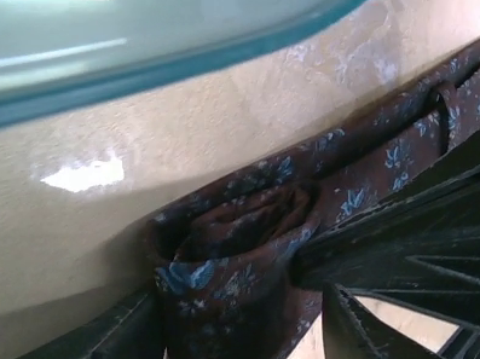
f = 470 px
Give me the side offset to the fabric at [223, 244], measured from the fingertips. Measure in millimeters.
left by 6 millimetres
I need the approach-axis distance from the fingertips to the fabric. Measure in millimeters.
5 millimetres
